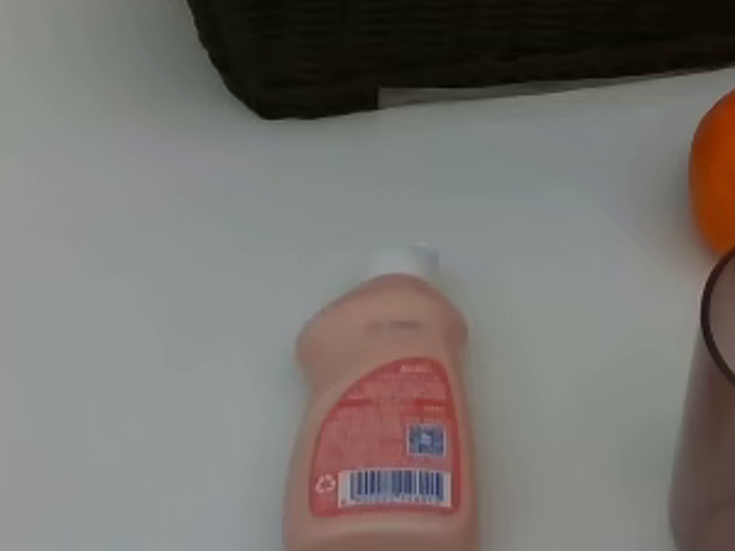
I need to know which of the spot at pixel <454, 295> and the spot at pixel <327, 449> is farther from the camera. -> the spot at pixel <454, 295>
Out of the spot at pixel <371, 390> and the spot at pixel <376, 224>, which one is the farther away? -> the spot at pixel <376, 224>
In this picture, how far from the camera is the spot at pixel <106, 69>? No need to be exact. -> 560 mm
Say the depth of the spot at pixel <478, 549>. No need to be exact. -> 419 mm
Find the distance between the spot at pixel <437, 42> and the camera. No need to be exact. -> 520 mm
